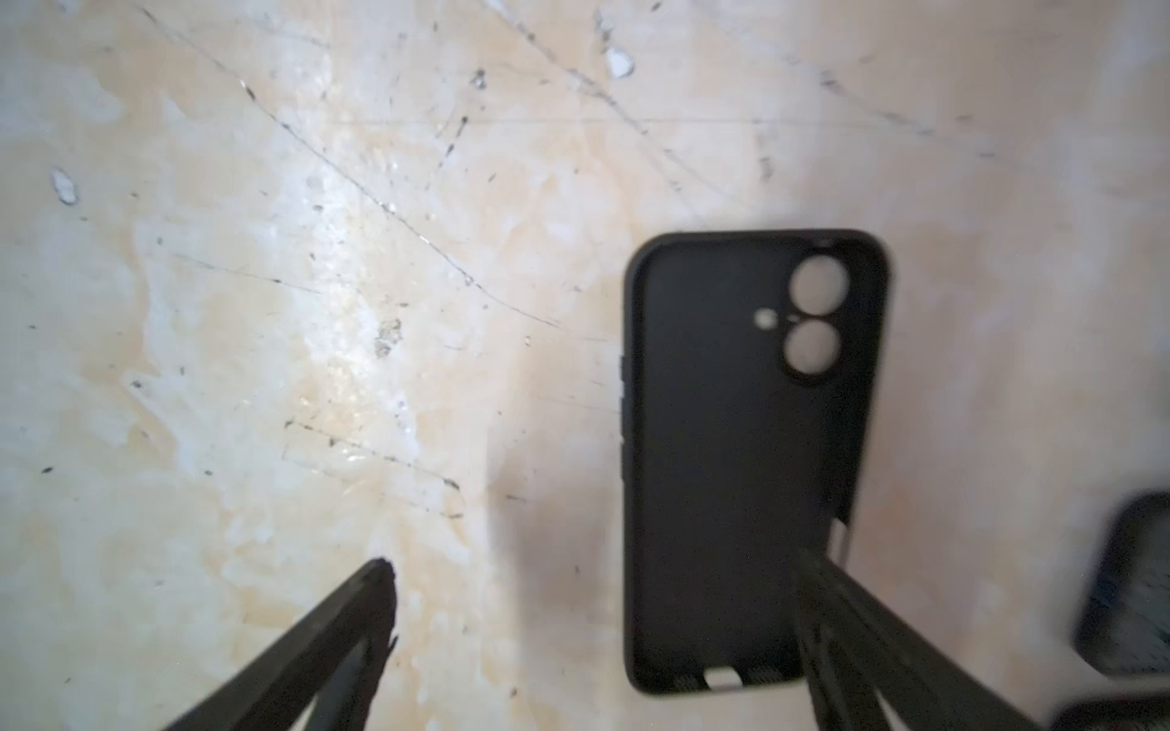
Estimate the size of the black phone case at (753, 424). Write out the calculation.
Physical size: about 15.5 cm
Opposite edges: (750, 685), (756, 231)
Size in pixels = sqrt((756 - 750)^2 + (685 - 231)^2) = 454 px
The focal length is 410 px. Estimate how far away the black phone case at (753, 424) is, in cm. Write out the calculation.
Depth = focal length * physical size / size in pixels = 410 * 15.5 / 454 = 14.0 cm
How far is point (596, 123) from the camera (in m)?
0.108
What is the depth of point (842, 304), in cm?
12.4
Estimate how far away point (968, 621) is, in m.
0.160
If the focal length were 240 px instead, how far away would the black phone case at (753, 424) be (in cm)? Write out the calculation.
Depth = focal length * physical size / size in pixels = 240 * 15.5 / 454 = 8.2 cm
